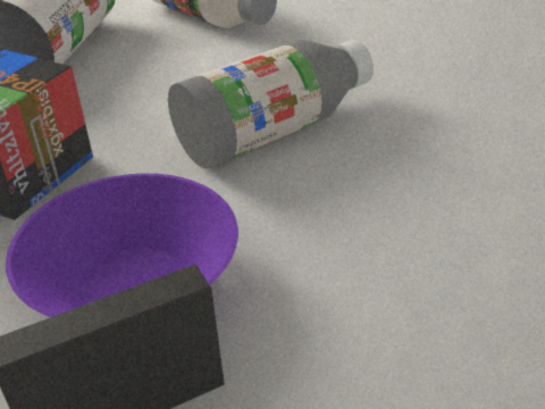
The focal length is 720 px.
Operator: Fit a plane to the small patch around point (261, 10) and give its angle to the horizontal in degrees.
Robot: 90 deg
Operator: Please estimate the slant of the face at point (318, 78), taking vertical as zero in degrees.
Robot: 32 deg
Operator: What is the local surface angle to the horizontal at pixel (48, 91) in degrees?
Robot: 90 deg
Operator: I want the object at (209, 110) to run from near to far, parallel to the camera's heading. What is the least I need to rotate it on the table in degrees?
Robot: 57 deg
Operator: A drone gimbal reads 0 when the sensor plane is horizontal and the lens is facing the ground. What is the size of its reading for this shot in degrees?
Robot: 52 deg
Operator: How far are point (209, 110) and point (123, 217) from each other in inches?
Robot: 3 inches
